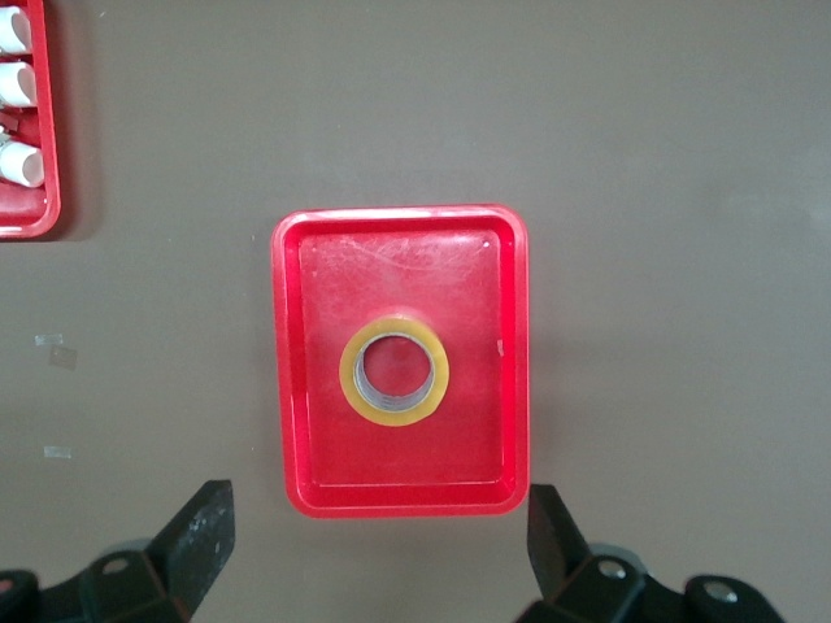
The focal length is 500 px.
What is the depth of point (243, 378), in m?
0.567
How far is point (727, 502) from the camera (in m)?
0.570
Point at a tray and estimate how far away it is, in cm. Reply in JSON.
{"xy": [390, 260], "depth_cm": 54.8}
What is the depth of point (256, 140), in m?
0.540
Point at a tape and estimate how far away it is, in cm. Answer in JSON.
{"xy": [353, 377], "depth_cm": 51.1}
